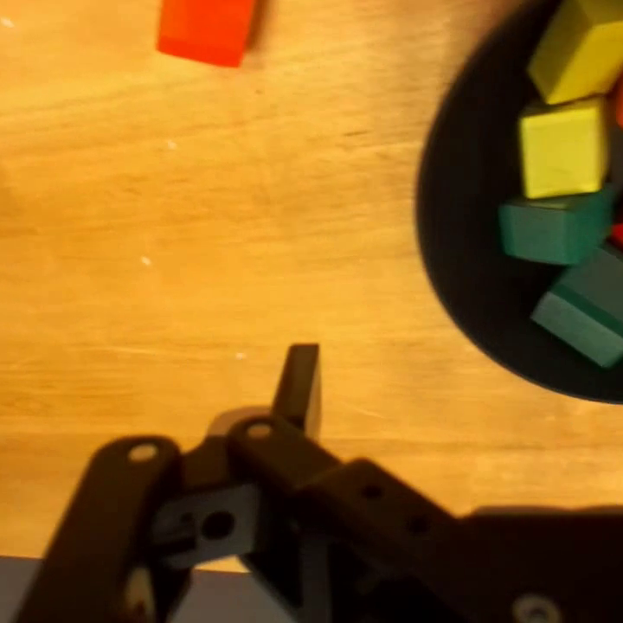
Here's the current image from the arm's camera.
Hey, how wide's the dark green block near 555,228 (inches)? Just the number. 1
With the gripper opened to 2 inches, will the deep yellow block near 563,131 fit between the fingers? Yes.
The dark green block near 555,228, length end to end (inches)? Just the number. 2
